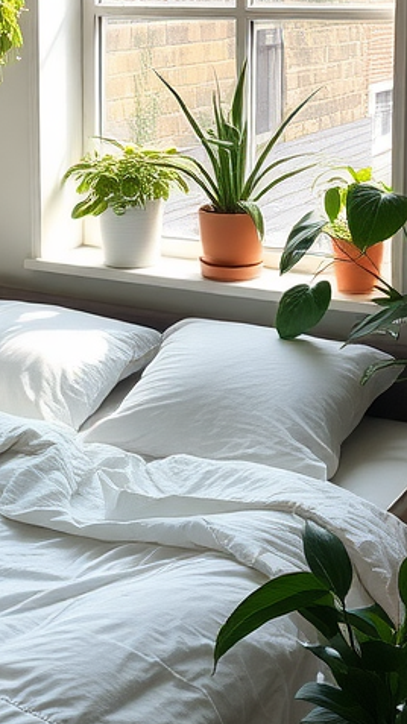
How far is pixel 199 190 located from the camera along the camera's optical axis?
3908 mm

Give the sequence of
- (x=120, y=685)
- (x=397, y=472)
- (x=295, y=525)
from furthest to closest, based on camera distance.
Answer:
(x=397, y=472), (x=295, y=525), (x=120, y=685)

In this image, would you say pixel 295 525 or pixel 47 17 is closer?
pixel 295 525

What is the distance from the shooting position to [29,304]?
3.69 metres

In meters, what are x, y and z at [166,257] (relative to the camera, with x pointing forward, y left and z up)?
(3.94, 0.11, 0.32)

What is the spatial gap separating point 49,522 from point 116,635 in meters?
0.52

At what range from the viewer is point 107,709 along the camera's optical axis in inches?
76.7

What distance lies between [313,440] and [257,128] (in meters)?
1.15

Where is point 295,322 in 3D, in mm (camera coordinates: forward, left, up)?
(3219, -228, 100)

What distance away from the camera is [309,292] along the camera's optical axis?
3.24 meters

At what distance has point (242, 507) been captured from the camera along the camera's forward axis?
256cm

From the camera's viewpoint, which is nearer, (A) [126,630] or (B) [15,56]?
(A) [126,630]

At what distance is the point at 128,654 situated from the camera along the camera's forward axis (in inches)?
80.3

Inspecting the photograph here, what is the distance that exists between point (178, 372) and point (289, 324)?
30cm

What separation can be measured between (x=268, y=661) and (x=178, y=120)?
6.62ft

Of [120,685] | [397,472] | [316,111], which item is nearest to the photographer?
[120,685]

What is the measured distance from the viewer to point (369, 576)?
247 cm

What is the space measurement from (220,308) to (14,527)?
124 centimetres

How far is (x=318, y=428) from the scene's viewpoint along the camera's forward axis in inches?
118

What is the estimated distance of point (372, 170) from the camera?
11.7 ft

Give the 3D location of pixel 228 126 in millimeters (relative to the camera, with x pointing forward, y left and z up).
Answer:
(3504, -70, 647)

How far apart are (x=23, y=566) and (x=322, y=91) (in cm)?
177

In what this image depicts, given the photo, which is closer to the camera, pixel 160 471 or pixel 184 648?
pixel 184 648
